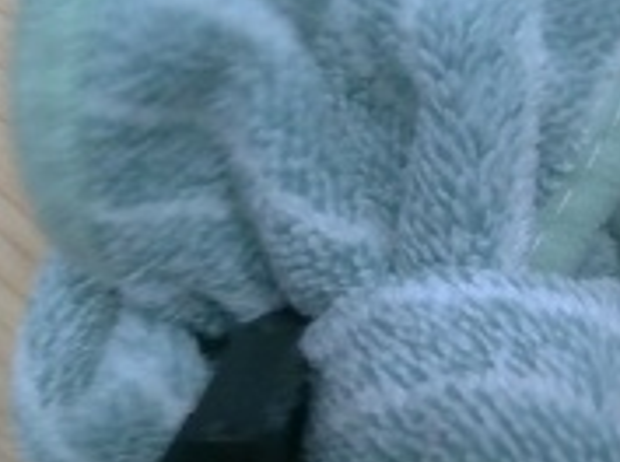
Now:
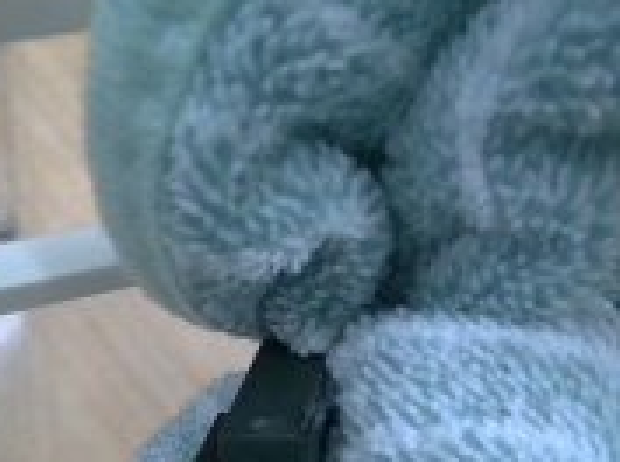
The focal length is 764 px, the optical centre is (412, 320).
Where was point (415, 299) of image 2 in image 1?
moved
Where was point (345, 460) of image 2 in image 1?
moved
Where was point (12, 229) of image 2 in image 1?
out of view
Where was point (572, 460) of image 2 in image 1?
moved
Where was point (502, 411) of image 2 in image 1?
moved
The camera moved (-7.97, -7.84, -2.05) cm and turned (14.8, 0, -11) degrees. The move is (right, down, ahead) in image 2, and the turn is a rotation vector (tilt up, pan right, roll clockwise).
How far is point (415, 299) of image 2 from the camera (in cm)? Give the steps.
Same point in image 1: it moved, so can't triangulate
Estimated depth ≈ 8.4 cm
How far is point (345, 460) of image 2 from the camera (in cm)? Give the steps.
Same point in image 1: it moved, so can't triangulate
Estimated depth ≈ 7.9 cm
